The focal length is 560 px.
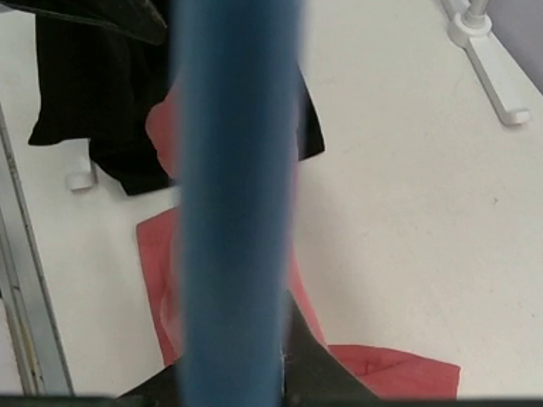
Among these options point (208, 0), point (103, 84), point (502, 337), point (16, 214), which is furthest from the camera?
point (16, 214)

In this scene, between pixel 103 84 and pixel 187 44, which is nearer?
pixel 187 44

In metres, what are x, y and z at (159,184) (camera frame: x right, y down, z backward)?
(-0.130, -0.021, -0.651)

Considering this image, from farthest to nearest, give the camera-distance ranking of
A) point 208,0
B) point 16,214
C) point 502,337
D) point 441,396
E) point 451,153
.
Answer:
point 451,153
point 16,214
point 502,337
point 441,396
point 208,0

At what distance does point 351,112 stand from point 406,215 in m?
0.17

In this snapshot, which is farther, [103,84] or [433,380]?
[433,380]

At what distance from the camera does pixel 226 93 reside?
5.3 cm

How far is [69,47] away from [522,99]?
58.9 centimetres

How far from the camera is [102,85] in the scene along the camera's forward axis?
0.46 metres

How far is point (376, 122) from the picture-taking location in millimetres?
739

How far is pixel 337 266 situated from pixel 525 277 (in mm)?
223

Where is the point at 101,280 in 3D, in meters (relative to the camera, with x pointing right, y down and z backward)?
(-0.182, 0.083, -0.595)

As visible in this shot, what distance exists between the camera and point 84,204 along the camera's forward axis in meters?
0.64

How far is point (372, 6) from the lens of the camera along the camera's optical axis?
85.8 cm

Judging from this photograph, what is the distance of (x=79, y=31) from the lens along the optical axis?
16.56 inches

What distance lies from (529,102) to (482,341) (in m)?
0.38

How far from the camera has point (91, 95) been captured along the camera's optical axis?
0.46 m

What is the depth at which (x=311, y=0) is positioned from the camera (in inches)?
33.64

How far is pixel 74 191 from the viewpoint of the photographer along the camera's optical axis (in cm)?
65.0

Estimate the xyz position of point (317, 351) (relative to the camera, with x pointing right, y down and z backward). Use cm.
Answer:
(0.8, 2.6, -9.7)

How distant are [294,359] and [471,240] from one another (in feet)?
1.99

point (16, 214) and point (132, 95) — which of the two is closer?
point (132, 95)

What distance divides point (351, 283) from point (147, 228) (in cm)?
23.6
